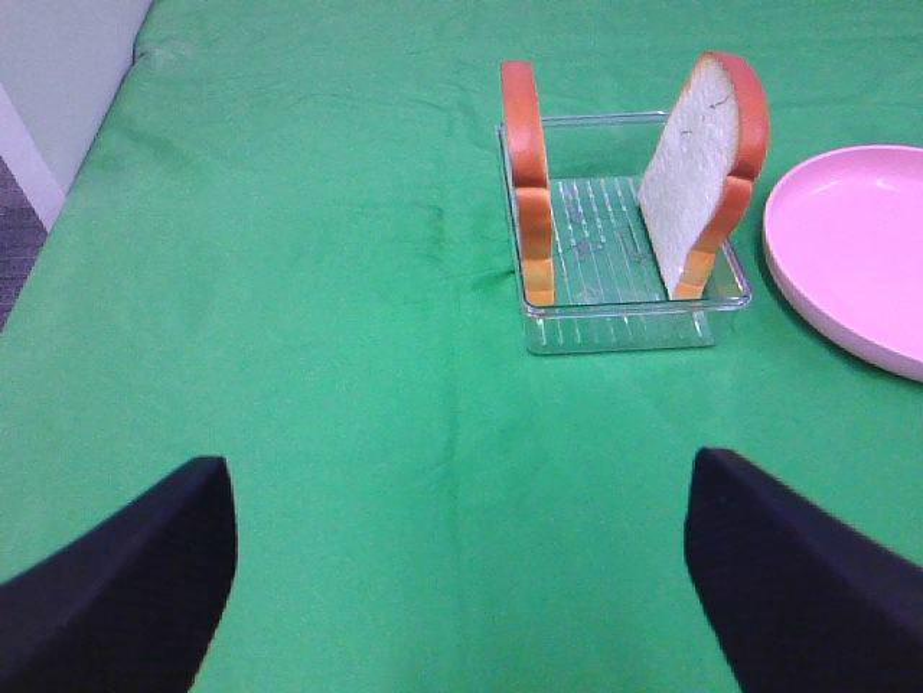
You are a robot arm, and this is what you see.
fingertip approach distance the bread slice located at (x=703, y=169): 0.33 m
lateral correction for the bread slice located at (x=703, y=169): right
